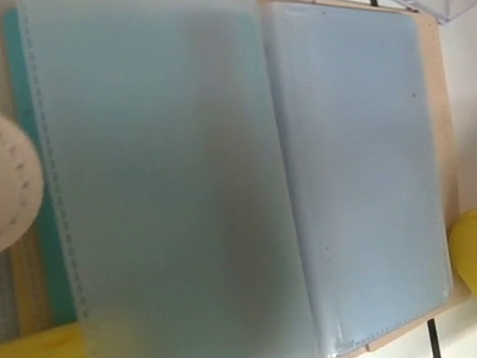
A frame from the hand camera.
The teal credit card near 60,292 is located 4.9 centimetres from the end effector's fingertips.
